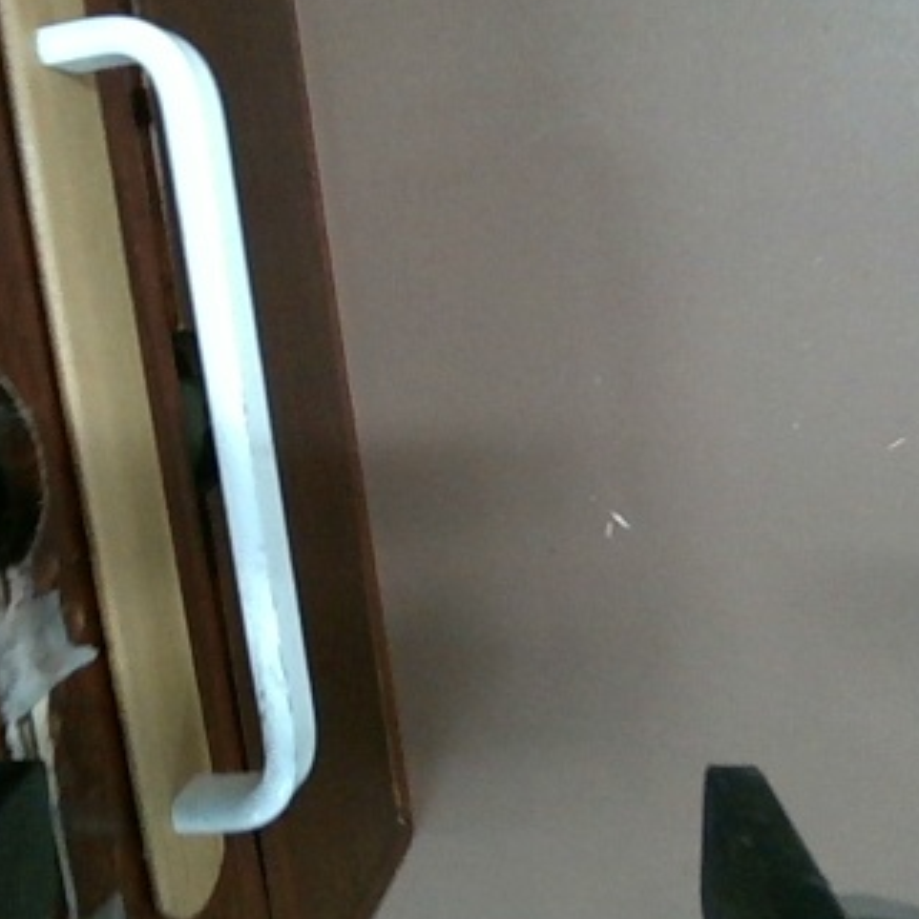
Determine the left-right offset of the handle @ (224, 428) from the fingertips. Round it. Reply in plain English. Probably 3 cm left.
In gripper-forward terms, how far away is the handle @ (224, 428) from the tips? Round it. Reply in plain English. Still 7 cm.
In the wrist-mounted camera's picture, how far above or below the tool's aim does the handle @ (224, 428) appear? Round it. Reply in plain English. Offset is 5 cm up.
